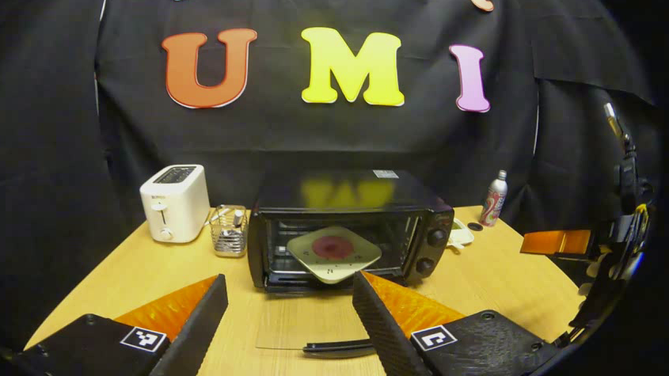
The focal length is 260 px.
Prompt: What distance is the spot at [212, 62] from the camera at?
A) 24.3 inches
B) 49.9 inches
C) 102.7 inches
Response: A

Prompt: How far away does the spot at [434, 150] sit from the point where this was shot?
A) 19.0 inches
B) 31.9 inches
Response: B

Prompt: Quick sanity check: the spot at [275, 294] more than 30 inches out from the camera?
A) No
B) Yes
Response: A

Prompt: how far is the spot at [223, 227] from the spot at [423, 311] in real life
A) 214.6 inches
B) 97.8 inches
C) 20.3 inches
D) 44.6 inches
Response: C

